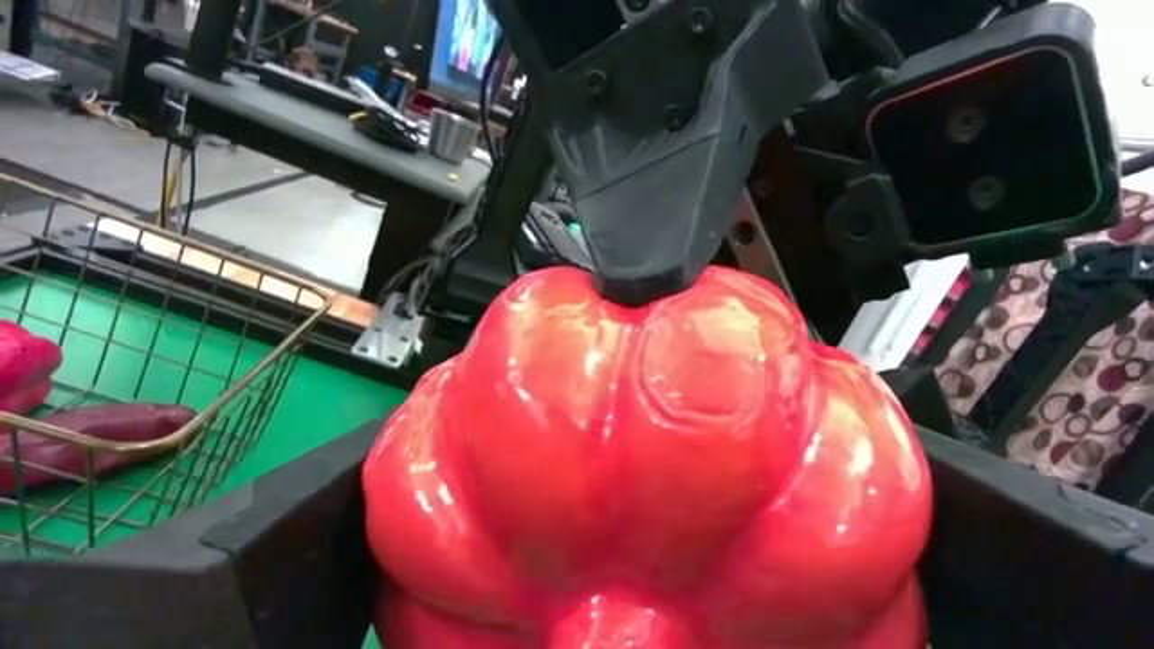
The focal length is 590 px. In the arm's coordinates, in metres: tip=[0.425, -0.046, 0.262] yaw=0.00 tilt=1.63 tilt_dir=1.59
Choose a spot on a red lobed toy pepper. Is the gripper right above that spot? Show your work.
Red lobed toy pepper: pixel (646, 475)
Spot straight below the gripper: (635, 431)
Error right in the picture ≈ -0.009 m
Error up in the picture ≈ -0.043 m
Picture right, in the arm's axes = (cos(yaw), sin(yaw)) = (cos(0.00), sin(0.00)) = (1.000, 0.000)
Picture up, in the arm's axes = (-sin(yaw), cos(yaw)) = (0.000, 1.000)
Move = error right × picture right + error up × picture up = -0.009 × (1.000, 0.000) + (-0.043) × (0.000, 1.000) = (-0.009, -0.043) m
Goal = tip + move = (0.425, -0.046) + (-0.009, -0.043) = (0.416, -0.089) m
Length of the move = √((-0.009)² + (-0.043)²) = 0.044 m
Lined up (within 0.02 m)? 0.044 ≥ 0.02, so no
